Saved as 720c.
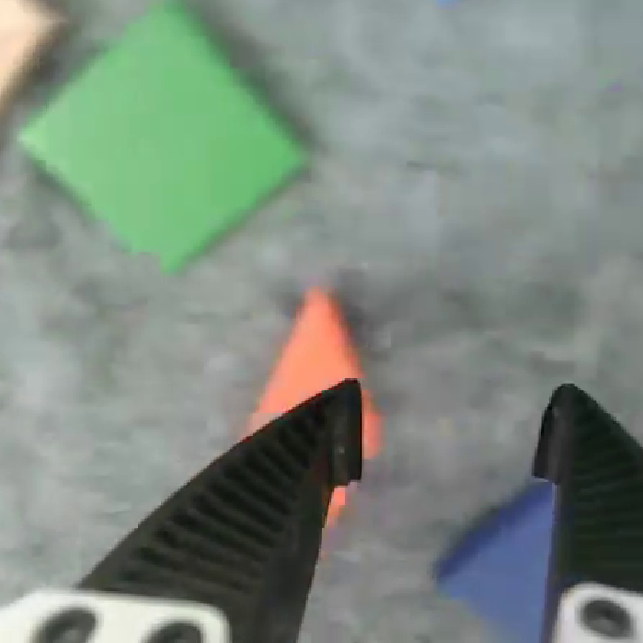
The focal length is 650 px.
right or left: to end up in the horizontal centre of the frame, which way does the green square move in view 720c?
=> right
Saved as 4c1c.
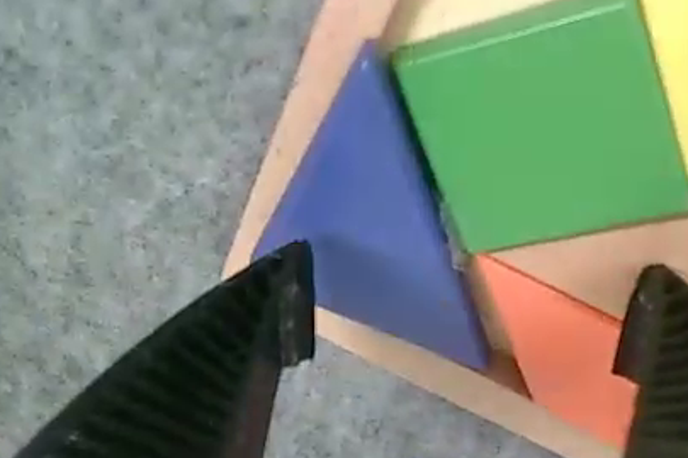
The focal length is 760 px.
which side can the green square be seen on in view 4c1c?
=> right
